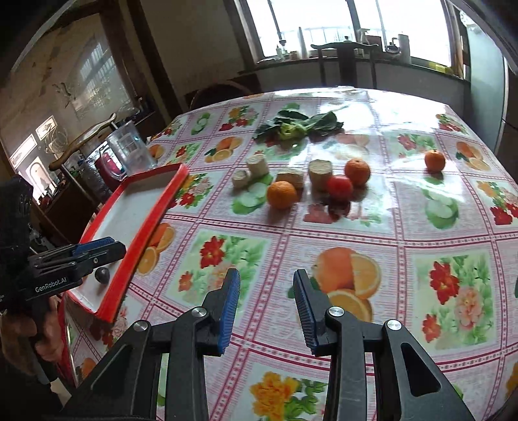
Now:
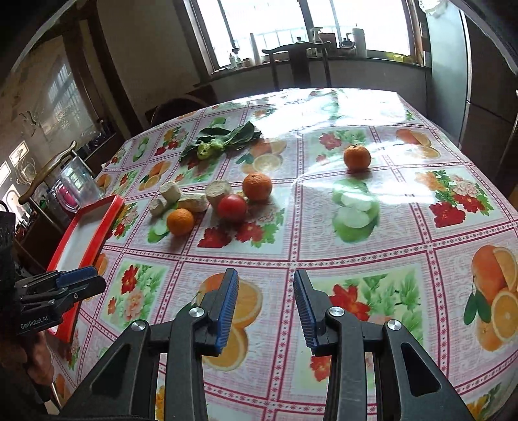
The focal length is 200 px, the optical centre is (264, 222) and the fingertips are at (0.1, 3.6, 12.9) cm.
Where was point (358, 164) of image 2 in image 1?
[437, 166]
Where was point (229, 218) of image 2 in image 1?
[337, 196]
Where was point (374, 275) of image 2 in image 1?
[460, 255]
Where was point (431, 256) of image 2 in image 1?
[494, 245]
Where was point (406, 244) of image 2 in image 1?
[478, 234]
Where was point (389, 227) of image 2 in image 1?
[466, 220]
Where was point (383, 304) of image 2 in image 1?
[467, 277]
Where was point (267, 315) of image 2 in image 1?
[386, 286]
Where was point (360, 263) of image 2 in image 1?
[449, 245]
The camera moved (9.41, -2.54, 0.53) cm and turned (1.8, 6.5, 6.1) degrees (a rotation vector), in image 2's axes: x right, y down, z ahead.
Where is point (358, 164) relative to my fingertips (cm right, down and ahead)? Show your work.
In image 1: (437, 166)
Lens distortion: too large to triangulate
Estimated depth ≈ 21.3 cm
Right of the camera ≈ 11.2 cm
Down from the camera ≈ -7.0 cm
From the fingertips = (right, down, depth) − fingertips = (11.2, -7.0, 21.3) − (0.1, 3.6, 12.9) = (11.1, -10.6, 8.4) cm
Would the fingertips close on that exact spot? no
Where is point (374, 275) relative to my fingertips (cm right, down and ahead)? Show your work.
In image 1: (460, 255)
Lens distortion: too large to triangulate
Estimated depth ≈ 13.8 cm
Right of the camera ≈ 8.8 cm
Down from the camera ≈ 4.2 cm
From the fingertips = (right, down, depth) − fingertips = (8.8, 4.2, 13.8) − (0.1, 3.6, 12.9) = (8.7, 0.6, 0.9) cm
Would the fingertips close on that exact spot? no
